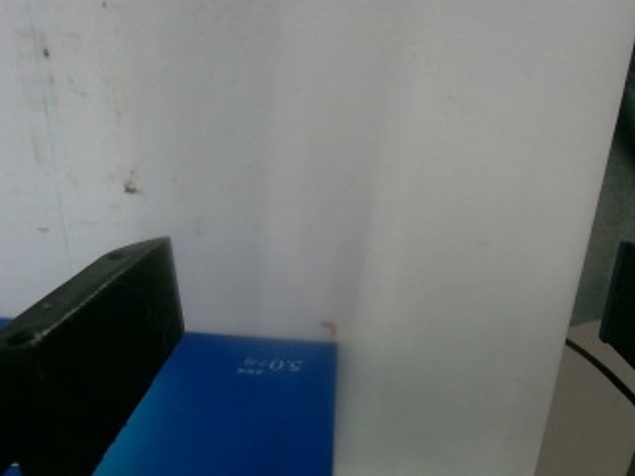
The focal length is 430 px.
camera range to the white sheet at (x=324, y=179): 23.5 cm
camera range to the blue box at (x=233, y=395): 21.3 cm
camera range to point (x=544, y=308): 24.8 cm
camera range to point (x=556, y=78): 21.2 cm
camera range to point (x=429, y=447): 28.2 cm
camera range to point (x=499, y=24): 20.7 cm
